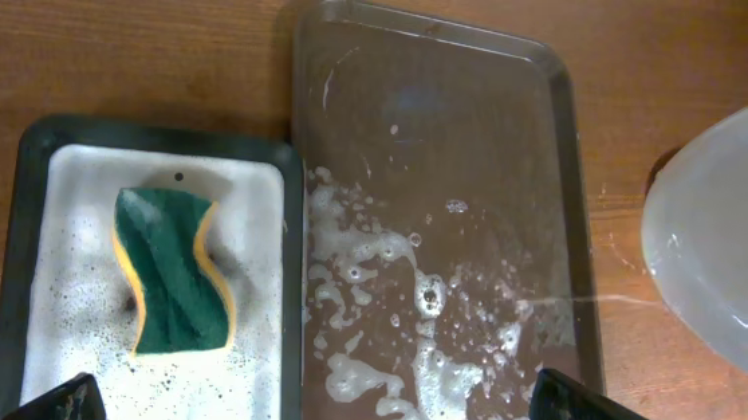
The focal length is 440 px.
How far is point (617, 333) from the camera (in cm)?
43.6
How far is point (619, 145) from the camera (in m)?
0.488
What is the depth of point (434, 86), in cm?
42.7
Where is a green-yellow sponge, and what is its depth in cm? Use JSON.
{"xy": [187, 306], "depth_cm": 29.5}
